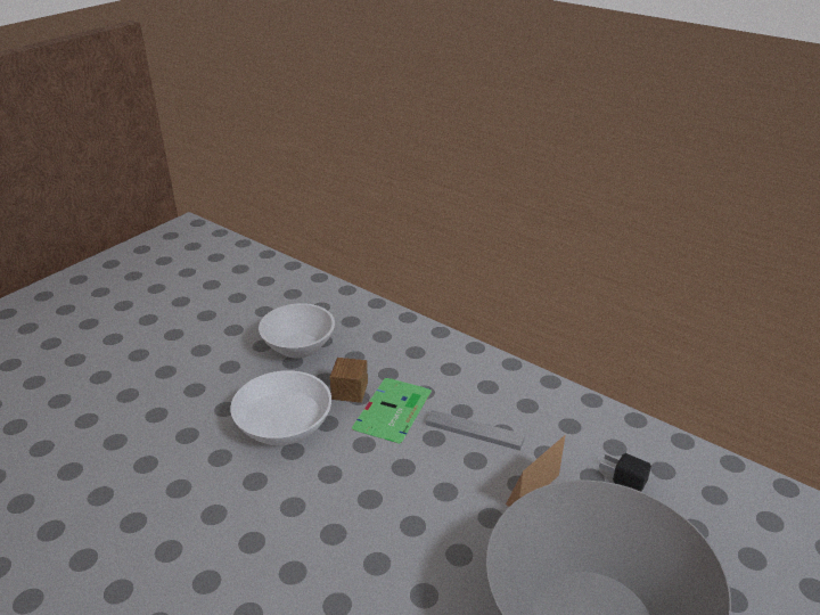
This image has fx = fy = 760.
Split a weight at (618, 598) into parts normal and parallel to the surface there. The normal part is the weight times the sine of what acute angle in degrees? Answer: 90
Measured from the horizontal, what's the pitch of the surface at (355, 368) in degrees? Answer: 1
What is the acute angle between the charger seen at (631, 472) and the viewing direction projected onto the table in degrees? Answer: 56
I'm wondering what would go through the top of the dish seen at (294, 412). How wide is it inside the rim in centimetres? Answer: 9.4
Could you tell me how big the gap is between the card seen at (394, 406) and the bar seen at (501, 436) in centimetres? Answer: 1.3
